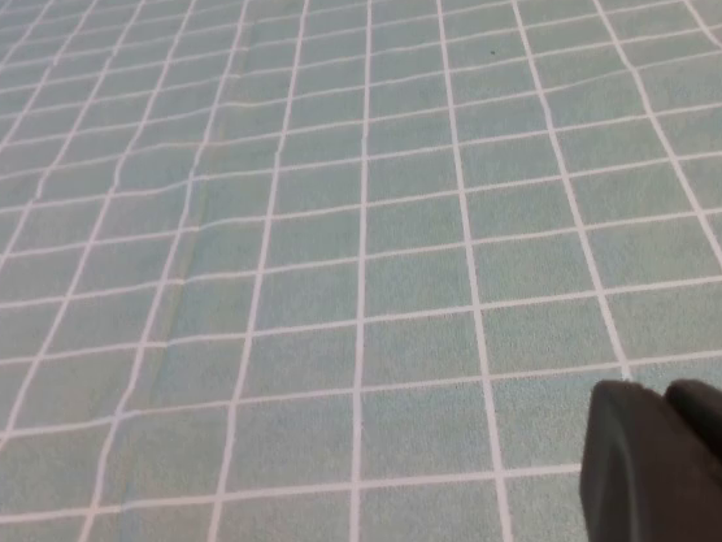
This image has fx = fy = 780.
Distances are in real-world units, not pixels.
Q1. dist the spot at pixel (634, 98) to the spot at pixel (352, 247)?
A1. 172 millimeters

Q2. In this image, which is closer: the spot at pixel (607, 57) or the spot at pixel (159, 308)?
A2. The spot at pixel (159, 308)

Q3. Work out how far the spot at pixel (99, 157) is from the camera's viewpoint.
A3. 483 millimeters

